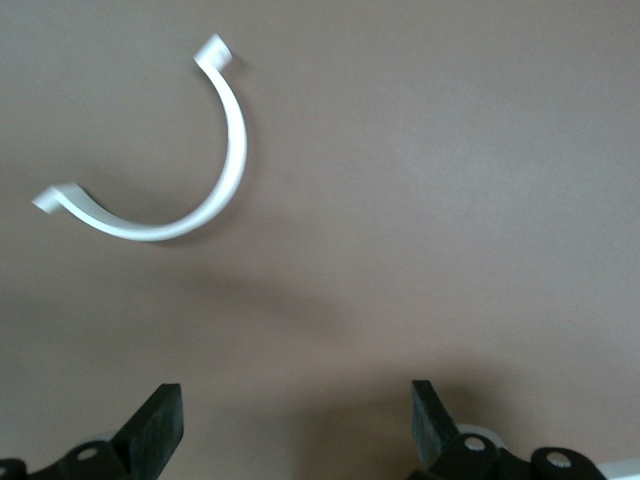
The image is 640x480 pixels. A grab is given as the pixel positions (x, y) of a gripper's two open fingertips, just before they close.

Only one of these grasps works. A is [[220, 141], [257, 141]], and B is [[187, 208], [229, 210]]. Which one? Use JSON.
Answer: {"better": "A", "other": "slips"}

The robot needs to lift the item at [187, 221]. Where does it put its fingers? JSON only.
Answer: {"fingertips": [[193, 193], [222, 225]]}

